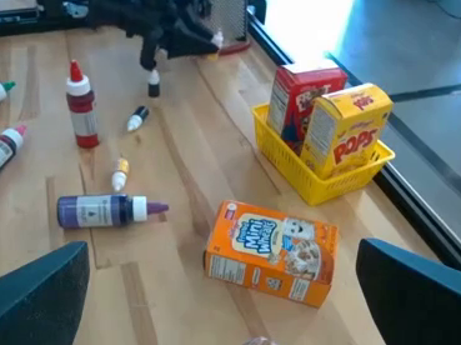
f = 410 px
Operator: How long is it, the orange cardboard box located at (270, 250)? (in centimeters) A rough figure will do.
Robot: 12
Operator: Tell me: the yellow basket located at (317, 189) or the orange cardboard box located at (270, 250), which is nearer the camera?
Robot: orange cardboard box
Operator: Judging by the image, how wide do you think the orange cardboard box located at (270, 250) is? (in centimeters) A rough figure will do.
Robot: 8
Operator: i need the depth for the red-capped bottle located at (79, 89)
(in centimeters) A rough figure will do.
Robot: 49
